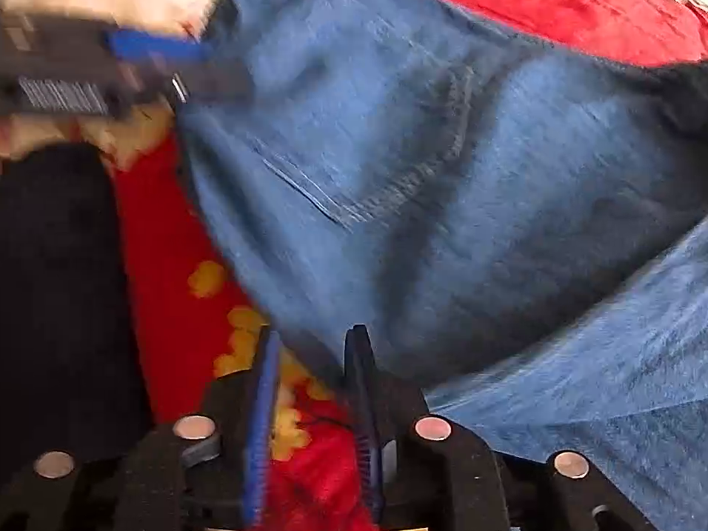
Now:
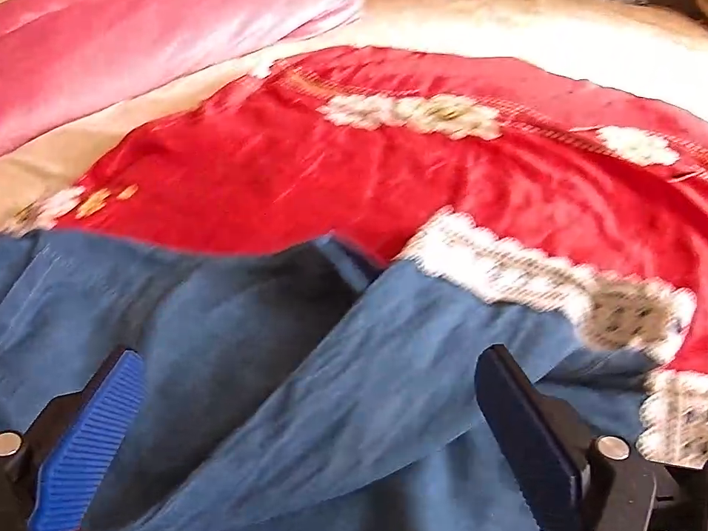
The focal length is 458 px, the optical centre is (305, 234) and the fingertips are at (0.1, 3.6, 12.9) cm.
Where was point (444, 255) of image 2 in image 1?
out of view
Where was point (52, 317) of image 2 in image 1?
[331, 67]
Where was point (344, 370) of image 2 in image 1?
out of view
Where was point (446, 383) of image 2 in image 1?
out of view
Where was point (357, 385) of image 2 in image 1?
out of view
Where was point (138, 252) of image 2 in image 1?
[457, 16]
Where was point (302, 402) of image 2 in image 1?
out of view
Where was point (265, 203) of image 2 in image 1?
[591, 26]
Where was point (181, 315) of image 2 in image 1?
[533, 98]
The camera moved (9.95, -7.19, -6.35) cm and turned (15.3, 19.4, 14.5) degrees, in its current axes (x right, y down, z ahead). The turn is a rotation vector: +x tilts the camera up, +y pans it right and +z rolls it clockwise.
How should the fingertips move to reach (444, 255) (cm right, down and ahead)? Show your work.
Same point in image 1: out of view, so can't triangulate
Estimated depth ≈ 28.4 cm
Right of the camera ≈ 9.0 cm
Down from the camera ≈ 1.4 cm
From the fingertips = (right, down, depth) - fingertips = (9.0, 1.4, 28.4) - (0.1, 3.6, 12.9) = (8.9, -2.2, 15.5) cm
Would the fingertips close on that exact spot? no
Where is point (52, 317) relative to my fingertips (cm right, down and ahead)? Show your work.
Same point in image 1: (331, 67)
Lens distortion: too large to triangulate
Estimated depth ≈ 27.3 cm
Right of the camera ≈ -17.2 cm
Down from the camera ≈ 5.6 cm
From the fingertips = (right, down, depth) - fingertips = (-17.2, 5.6, 27.3) - (0.1, 3.6, 12.9) = (-17.3, 2.0, 14.4) cm
Would the fingertips close on that exact spot? no
